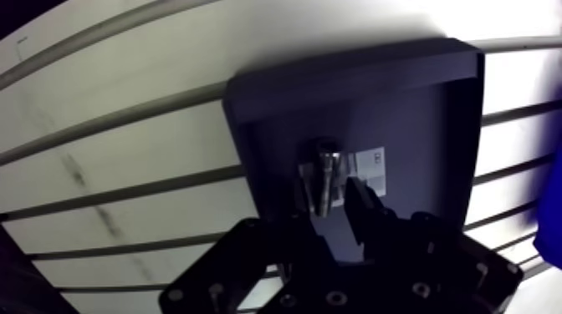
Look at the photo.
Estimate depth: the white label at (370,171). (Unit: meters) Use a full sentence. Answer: From where the picture was taken, the white label at (370,171) is about 0.181 m away.
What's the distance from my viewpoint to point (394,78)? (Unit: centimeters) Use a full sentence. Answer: Point (394,78) is at a depth of 12.8 cm.
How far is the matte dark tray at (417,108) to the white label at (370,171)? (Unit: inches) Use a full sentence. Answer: The matte dark tray at (417,108) and the white label at (370,171) are 1.8 in apart.
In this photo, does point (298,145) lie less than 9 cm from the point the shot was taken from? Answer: No
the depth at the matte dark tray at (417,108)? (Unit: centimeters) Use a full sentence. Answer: The camera is separated from the matte dark tray at (417,108) by 16.2 cm.
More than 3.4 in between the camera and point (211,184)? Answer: Yes
